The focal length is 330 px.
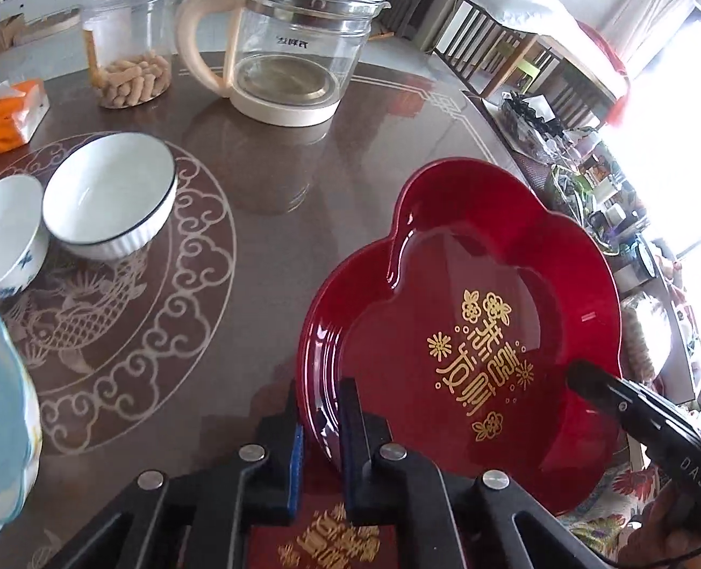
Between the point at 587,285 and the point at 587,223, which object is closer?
the point at 587,285

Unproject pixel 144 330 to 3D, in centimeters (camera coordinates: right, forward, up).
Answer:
(-15.2, 20.9, -3.3)

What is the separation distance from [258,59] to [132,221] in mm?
223

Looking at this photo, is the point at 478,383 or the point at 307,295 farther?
the point at 307,295

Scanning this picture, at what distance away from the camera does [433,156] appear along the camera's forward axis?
16.50 inches

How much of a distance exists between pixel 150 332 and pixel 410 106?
47.4cm

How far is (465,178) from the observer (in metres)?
0.161

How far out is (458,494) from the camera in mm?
64

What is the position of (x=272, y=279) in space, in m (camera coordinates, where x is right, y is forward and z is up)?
(-0.063, 0.264, 0.005)

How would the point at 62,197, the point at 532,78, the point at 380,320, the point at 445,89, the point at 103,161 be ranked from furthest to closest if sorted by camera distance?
the point at 532,78 > the point at 445,89 > the point at 103,161 > the point at 62,197 > the point at 380,320

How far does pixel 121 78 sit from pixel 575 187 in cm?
85.3

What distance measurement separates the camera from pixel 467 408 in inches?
6.02

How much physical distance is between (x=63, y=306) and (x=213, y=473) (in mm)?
233

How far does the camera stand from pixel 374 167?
366 millimetres

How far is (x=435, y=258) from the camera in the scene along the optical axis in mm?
176

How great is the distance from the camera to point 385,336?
15.3 centimetres

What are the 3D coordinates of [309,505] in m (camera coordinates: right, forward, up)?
(-0.025, 0.185, -0.148)

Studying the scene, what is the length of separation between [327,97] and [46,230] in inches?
12.83

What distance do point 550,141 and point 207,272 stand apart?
843 mm

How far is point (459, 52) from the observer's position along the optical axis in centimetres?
172.0

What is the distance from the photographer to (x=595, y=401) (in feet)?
0.459

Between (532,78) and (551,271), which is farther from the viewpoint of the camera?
(532,78)

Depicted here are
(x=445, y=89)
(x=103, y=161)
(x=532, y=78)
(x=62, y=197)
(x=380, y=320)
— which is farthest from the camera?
(x=532, y=78)
